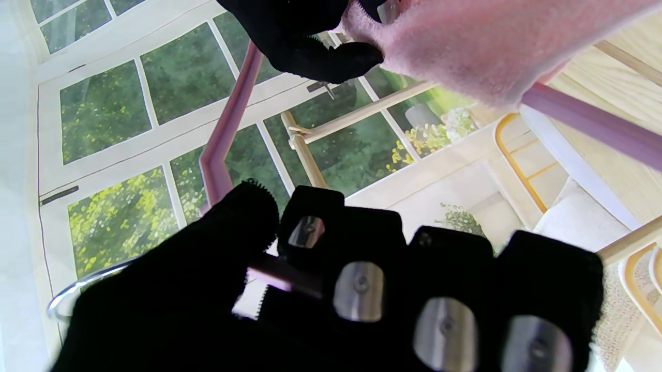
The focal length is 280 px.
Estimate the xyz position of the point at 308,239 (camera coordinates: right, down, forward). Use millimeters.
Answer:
(-8, 14, 78)

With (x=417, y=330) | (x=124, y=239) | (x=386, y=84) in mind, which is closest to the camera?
(x=417, y=330)

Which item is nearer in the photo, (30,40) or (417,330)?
(417,330)

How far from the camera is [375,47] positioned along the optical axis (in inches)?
6.87

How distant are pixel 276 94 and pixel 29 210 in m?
0.476

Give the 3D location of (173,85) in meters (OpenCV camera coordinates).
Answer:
(-0.337, -0.209, 0.574)

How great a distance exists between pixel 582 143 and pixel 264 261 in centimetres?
50.9

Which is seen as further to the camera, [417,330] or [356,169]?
[356,169]

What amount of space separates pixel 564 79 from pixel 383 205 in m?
0.296

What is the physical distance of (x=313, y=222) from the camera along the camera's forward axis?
0.270 ft

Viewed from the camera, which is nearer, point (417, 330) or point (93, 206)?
point (417, 330)

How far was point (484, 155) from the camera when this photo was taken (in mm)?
511

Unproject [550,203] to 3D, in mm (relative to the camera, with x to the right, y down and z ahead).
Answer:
(363, 28, 482)

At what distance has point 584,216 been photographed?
463mm

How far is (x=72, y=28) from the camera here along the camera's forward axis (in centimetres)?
64.9

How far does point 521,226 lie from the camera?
1.549ft

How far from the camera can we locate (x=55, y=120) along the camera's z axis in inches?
21.89

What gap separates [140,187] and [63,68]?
0.387 m

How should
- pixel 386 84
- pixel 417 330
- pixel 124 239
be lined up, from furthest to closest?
pixel 386 84 → pixel 124 239 → pixel 417 330

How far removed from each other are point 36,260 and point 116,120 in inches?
10.81

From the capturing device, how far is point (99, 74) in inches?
23.53

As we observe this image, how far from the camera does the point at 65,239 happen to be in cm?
45.9

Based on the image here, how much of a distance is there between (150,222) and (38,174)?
0.834 ft
